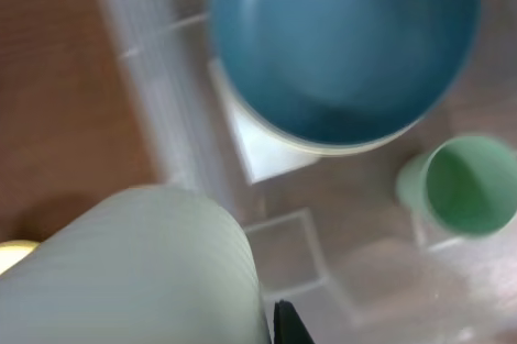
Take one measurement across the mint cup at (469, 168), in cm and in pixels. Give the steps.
Physical span ≈ 8.2 cm
Edge pixels: (440, 224), (486, 138)
Span in pixels = sqrt((486 - 440)^2 + (224 - 138)^2) = 98 px
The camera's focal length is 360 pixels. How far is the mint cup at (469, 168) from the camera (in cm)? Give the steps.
Distance from the camera = focal length * physical span / span in pixels = 360 * 8.2 / 98 = 30.1 cm
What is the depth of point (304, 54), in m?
0.33
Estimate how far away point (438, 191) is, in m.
0.34
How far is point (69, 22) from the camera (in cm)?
34.2
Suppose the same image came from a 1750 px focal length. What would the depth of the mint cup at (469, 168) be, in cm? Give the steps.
Distance from the camera = focal length * physical span / span in pixels = 1750 * 8.2 / 98 = 146.4 cm
